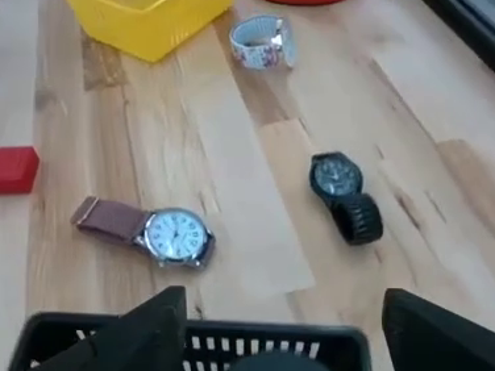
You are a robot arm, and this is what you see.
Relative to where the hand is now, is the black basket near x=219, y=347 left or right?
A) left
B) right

A

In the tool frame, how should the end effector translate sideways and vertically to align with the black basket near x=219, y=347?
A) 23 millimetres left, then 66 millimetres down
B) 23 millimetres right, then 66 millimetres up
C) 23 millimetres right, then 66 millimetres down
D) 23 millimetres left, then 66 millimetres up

A

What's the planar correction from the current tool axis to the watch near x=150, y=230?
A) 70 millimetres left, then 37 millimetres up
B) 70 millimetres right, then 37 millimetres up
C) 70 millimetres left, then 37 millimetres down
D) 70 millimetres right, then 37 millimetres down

C

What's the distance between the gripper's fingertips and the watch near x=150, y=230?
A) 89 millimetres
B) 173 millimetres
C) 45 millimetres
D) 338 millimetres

B

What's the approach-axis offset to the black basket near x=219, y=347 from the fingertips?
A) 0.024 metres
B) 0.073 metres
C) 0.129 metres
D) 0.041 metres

B

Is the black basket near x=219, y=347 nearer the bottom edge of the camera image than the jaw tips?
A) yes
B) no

A

